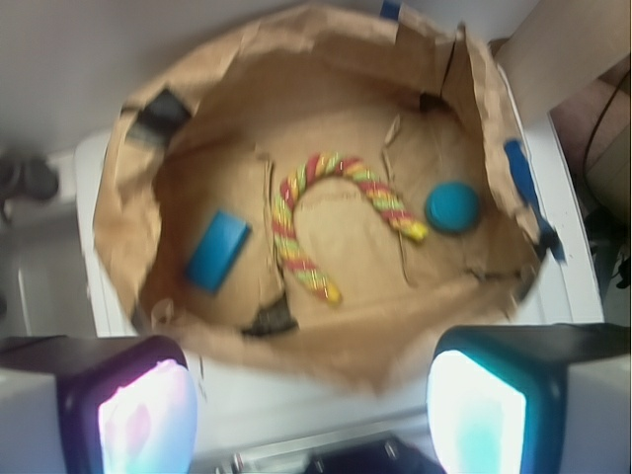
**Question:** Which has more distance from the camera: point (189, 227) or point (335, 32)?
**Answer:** Point (189, 227).

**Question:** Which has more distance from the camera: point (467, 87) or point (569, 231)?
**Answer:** Point (569, 231).

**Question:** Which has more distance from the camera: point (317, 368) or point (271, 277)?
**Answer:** Point (271, 277).

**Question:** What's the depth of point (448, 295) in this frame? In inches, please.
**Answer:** 9.8 inches.

